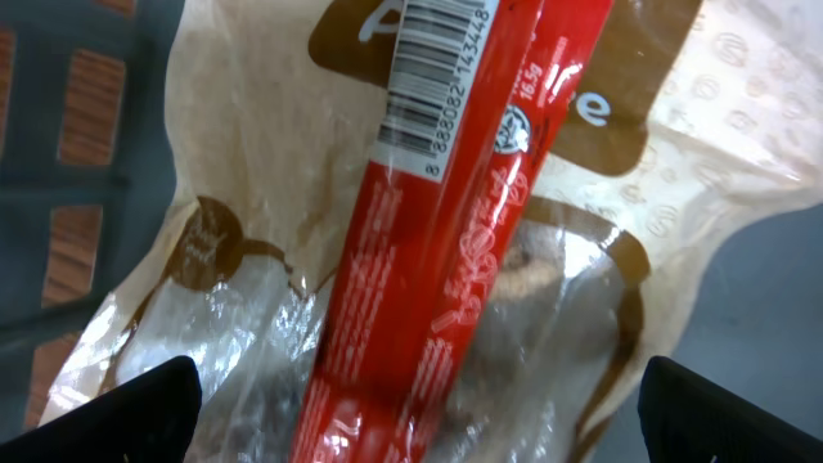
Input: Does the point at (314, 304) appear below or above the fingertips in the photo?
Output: Above.
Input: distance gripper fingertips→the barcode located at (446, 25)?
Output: 2.9 inches.
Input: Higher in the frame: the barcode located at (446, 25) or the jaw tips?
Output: The barcode located at (446, 25).
